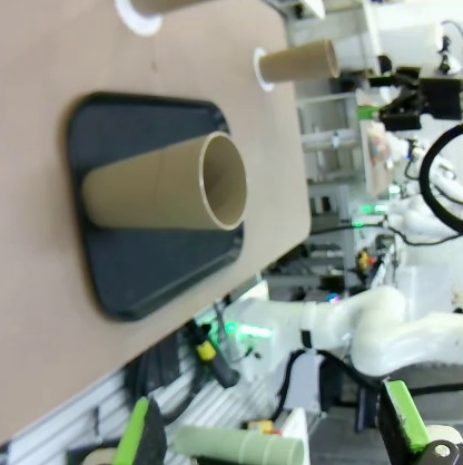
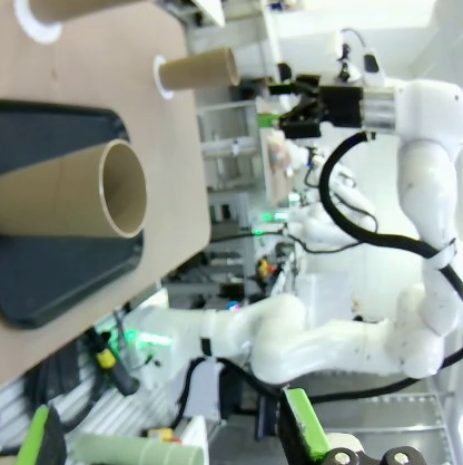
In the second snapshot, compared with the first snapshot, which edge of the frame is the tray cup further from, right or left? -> right
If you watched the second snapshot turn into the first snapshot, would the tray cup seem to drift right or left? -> right
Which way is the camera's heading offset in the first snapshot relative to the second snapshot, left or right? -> left
